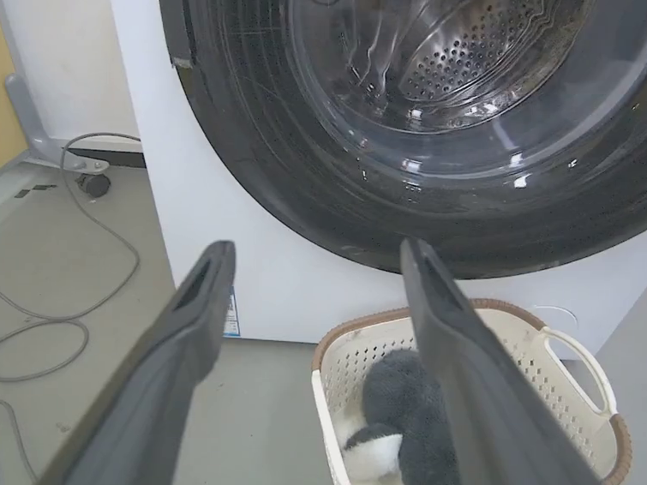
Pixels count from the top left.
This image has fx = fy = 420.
Q1. What is the distance between the camera and pixel (578,209) (mm)? No need to be exact. Tell me briefly.
A1. The depth is 410 millimeters.

Q2. Let me check the distance from pixel (545,50) to pixel (578,209). (Unit: mm) No need to be exact. Tell me briefly.
A2. I'd say 163 millimeters.

Q3. What's the spatial distance between pixel (246,193) and pixel (524,104) (mm)? No need to be exact. Tell me briefly.
A3. I'd say 315 millimeters.

Q4. Camera-to-pixel (427,147) range (mm)? No need to be exact. Tell me briefly.
A4. Maybe 455 millimeters.

Q5. Now find how far pixel (327,391) is from pixel (427,147). (Unit: mm) No need to be exact. Tell me briefly.
A5. Best guess: 299 millimeters.

